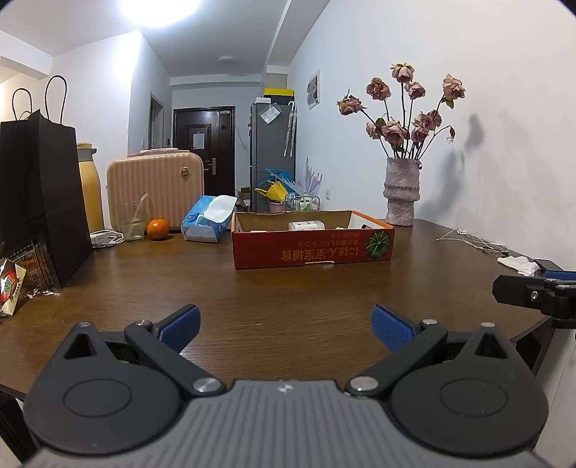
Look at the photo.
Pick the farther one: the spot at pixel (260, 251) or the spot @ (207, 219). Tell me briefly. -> Looks like the spot @ (207, 219).
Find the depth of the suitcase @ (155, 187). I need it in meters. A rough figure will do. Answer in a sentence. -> The camera is 0.70 m from the suitcase @ (155, 187).
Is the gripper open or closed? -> The gripper is open.
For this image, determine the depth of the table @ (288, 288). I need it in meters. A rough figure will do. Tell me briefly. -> 0.42 m, roughly.
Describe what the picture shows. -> A brown table in a white-walled room holds a ribbed peach-coloured suitcase, a reddish-brown open box, a vase of dried-looking flowers, a black bag and other small items, with black gripper parts in the foreground.
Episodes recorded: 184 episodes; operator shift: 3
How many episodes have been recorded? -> 184 episodes have been recorded.
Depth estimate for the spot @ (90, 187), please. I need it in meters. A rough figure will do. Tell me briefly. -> Maybe 0.67 m.
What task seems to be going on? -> Unclear; nothing is being handled yet
